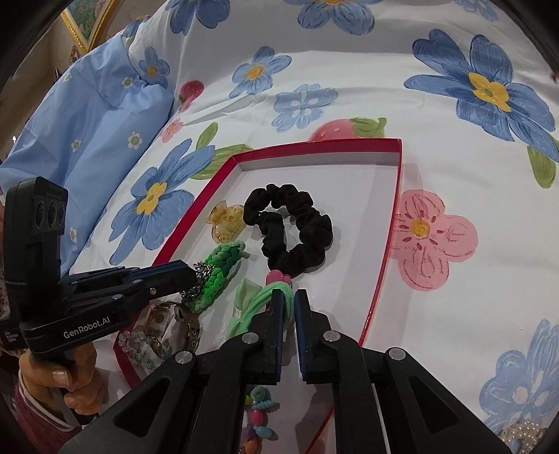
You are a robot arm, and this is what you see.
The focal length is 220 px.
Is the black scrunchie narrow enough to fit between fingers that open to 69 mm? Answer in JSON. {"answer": true}
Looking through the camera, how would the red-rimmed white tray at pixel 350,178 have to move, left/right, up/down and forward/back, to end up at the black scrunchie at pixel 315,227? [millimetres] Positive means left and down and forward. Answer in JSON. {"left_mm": 39, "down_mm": 48, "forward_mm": -37}
